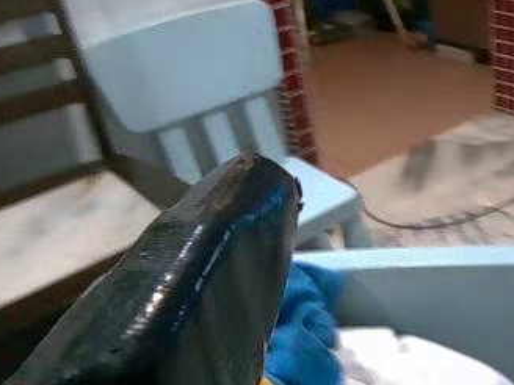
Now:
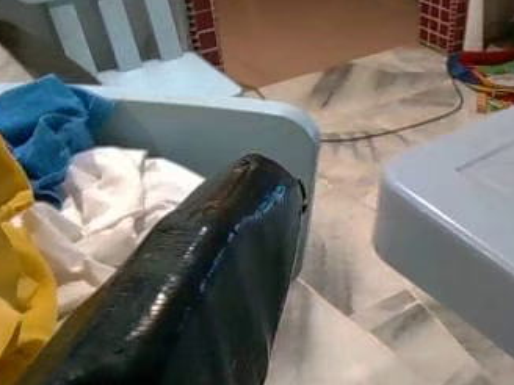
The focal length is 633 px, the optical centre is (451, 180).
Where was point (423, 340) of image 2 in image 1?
out of view
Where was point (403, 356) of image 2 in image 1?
out of view
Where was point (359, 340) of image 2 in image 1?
out of view
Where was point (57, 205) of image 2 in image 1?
out of view
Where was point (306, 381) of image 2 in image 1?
out of view
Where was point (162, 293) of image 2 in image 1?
on the gripper
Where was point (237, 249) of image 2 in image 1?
on the gripper
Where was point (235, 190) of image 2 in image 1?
on the gripper
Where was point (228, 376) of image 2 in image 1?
on the gripper
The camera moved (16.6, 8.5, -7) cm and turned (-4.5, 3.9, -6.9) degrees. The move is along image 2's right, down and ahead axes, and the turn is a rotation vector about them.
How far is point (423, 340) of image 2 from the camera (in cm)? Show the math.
In image 1: out of view, so can't triangulate
Estimated depth ~ 117.0 cm
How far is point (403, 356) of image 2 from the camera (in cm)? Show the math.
In image 1: out of view, so can't triangulate
Estimated depth ~ 113.6 cm
